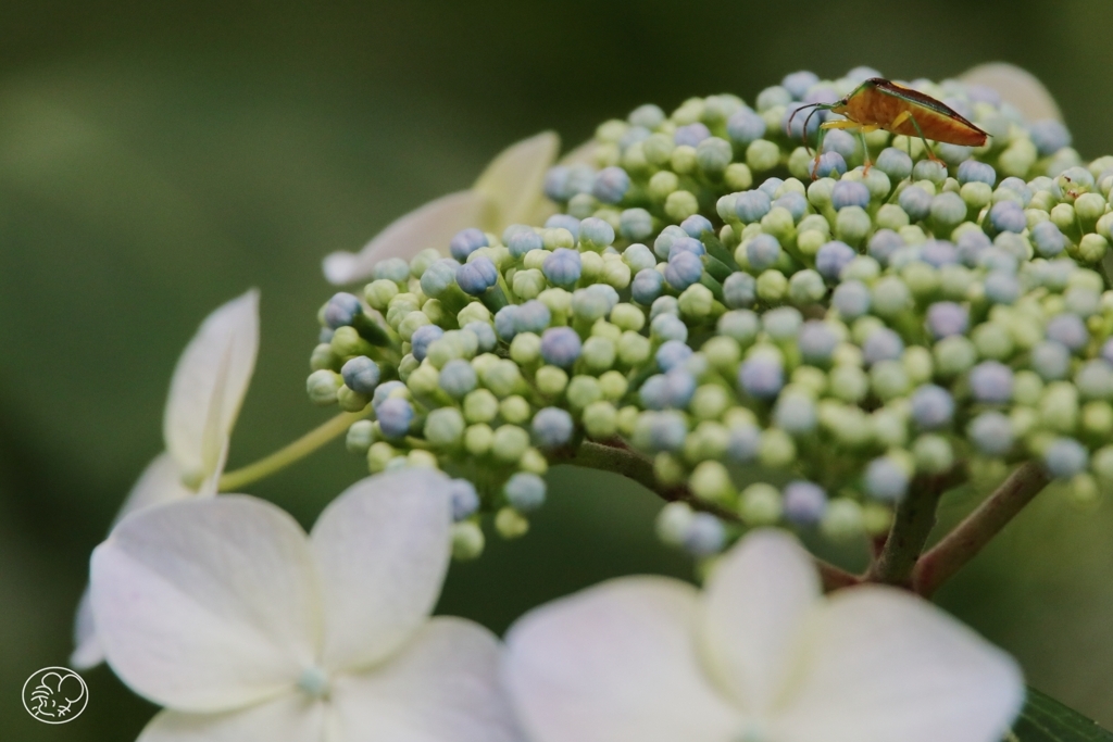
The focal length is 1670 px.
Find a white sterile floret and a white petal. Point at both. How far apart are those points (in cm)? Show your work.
White sterile floret: at (190, 426), depth ~ 12.6 cm
White petal: at (207, 602), depth ~ 10.0 cm
Difference across the image ~ 1.2 cm
Depth difference = 12.6 - 10.0 = 2.6 cm
Total distance = sqrt(difference across the image**2 + depth difference**2) = sqrt(1.2**2 + 2.6**2) = 2.9 cm
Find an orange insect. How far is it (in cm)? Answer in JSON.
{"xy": [892, 117], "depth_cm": 11.3}
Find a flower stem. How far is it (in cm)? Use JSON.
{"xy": [290, 452], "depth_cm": 12.5}
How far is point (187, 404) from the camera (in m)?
0.128
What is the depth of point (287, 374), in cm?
16.3
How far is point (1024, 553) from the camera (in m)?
0.154
